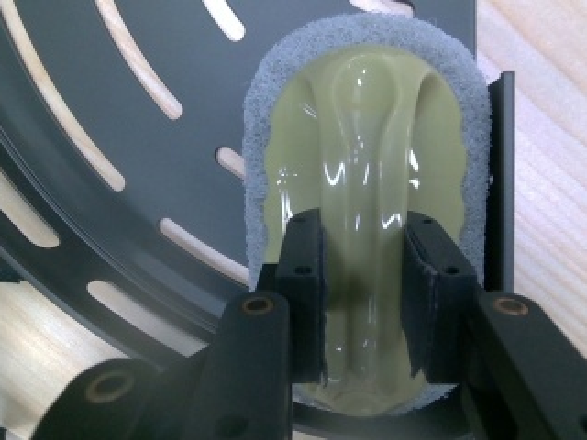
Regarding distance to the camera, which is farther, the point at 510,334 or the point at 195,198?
the point at 195,198

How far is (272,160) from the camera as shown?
0.122m

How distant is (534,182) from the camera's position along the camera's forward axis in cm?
15.0

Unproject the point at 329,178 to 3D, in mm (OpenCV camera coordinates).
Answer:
(9, -10, 95)

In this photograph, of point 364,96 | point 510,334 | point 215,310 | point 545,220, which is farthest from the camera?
point 215,310

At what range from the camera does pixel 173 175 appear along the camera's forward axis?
0.173 meters

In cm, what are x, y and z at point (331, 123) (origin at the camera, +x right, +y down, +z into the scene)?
(0.9, -2.3, 9.4)

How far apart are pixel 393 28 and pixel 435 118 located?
0.027 meters

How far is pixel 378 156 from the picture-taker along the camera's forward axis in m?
0.092

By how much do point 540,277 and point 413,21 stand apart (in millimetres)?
115

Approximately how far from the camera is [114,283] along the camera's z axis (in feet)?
0.574

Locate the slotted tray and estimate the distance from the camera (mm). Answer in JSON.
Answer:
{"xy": [74, 118], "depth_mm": 177}

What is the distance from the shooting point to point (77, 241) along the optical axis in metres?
0.179

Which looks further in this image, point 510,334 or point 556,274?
point 556,274

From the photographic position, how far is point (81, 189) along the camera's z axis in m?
0.181

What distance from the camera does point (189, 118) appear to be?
16.7 centimetres

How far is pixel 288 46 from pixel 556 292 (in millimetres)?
141

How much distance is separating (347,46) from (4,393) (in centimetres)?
22.8
